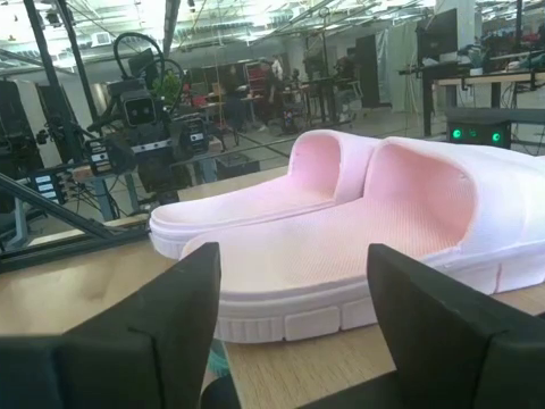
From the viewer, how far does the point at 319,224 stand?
0.215 metres

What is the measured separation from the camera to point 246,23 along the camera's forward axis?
4164mm

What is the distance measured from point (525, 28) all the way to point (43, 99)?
12.637 feet

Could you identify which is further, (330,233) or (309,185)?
(309,185)

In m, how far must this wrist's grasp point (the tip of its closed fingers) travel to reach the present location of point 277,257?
0.074

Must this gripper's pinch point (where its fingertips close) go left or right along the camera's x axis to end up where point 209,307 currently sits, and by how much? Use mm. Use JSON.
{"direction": "left", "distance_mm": 23}

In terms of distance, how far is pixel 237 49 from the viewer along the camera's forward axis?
4.212m

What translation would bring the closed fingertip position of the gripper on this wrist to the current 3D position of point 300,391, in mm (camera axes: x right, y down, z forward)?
(3, 50, 24)

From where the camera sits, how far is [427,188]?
0.671ft

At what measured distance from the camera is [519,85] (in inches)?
88.84

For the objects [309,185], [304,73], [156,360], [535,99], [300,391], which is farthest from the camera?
[304,73]

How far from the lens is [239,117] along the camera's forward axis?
4.356 meters

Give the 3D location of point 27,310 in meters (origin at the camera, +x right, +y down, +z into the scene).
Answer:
(-0.366, 0.159, 0.534)

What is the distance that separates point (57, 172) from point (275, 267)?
7.161 ft

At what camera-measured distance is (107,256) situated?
0.700 meters

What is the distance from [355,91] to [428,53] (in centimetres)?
109.6

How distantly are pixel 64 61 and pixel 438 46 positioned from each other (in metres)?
3.384

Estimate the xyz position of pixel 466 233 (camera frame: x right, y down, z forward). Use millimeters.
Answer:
(92, 14, 176)

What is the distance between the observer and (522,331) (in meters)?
0.059

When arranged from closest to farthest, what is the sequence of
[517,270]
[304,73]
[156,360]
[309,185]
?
[156,360] → [517,270] → [309,185] → [304,73]

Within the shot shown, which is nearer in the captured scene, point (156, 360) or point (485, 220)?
point (156, 360)

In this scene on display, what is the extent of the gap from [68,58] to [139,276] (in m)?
3.294

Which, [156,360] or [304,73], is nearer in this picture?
[156,360]

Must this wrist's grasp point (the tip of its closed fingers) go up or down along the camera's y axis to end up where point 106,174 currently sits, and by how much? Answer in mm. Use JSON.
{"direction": "up", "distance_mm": 64}

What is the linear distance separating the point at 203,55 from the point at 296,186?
432.4 centimetres

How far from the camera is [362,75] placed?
4.308 metres

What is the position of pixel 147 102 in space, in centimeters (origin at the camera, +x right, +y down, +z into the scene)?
(-20.3, -16.4, 58.6)
